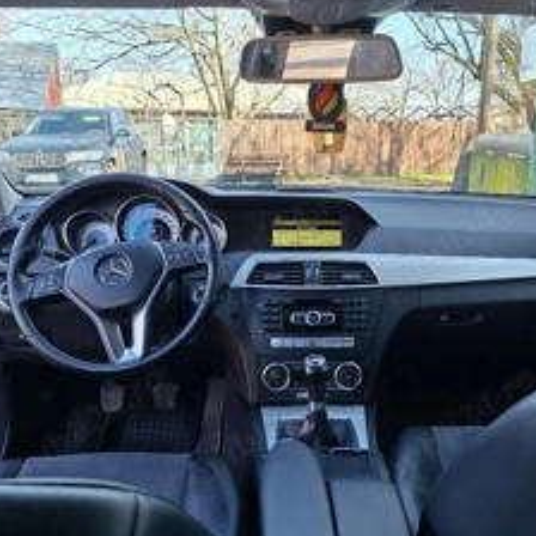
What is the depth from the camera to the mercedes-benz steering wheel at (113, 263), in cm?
116.8
